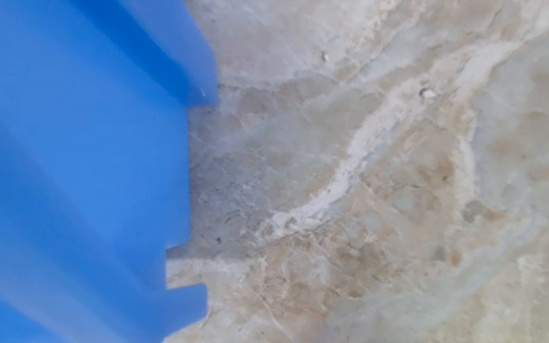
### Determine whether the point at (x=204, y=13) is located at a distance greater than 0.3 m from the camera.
nope

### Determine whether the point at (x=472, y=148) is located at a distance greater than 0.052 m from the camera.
yep

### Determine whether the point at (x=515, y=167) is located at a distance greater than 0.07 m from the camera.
yep

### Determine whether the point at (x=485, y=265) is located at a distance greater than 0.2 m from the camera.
nope

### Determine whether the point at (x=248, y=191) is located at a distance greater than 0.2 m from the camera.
nope

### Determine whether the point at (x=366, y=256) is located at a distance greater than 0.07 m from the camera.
yep

